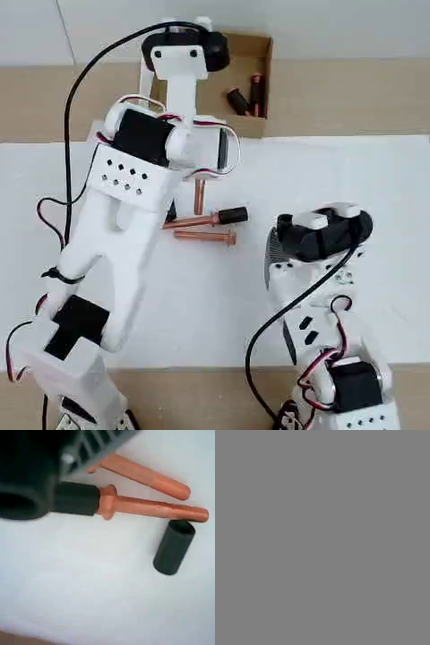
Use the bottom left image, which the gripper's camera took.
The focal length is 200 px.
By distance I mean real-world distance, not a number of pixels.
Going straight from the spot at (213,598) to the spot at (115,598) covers 10.7 cm.
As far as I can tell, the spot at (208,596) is 21.9 cm from the camera.
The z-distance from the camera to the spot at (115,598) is 22.0 cm.
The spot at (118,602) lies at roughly 21.9 cm from the camera.
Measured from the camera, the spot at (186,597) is 21.9 cm away.
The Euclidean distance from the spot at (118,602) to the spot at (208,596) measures 9.8 cm.
